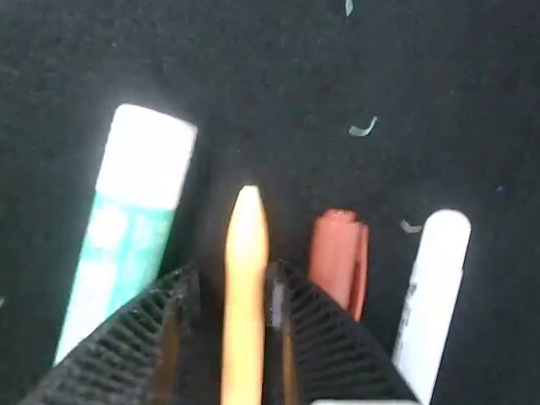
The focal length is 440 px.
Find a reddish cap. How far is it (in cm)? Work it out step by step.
Location: (338, 253)
Opposite edges: (309, 261), (367, 266)
Size in the image = √((367 - 309)² + (266 - 261)²) = 58 px
Physical size ≈ 1.6 cm
Distance = focal length · physical size / size in the image = 440 · 1.6 / 58 = 12.1 cm
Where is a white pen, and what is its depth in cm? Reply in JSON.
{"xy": [432, 276], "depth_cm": 11.9}
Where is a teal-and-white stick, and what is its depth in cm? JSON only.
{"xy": [130, 213], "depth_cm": 10.9}
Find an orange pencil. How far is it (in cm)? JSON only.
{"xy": [246, 229], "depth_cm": 11.5}
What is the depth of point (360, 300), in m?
0.12
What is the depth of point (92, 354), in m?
0.09
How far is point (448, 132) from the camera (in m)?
0.12
